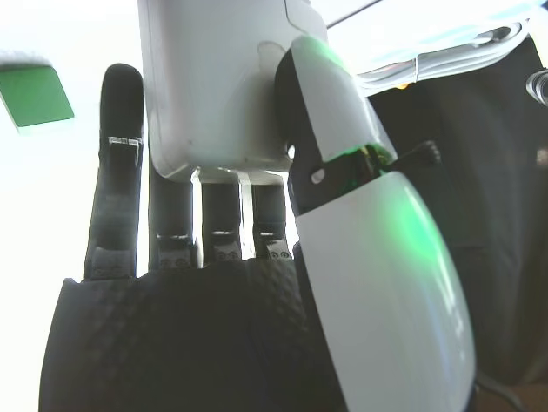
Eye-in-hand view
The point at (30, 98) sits 15.6 cm from the camera.
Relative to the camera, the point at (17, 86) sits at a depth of 15.4 cm.
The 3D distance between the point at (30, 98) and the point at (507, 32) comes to 40.1 cm.
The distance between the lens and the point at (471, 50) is 28.3 cm.
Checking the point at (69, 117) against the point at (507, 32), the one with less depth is the point at (69, 117).
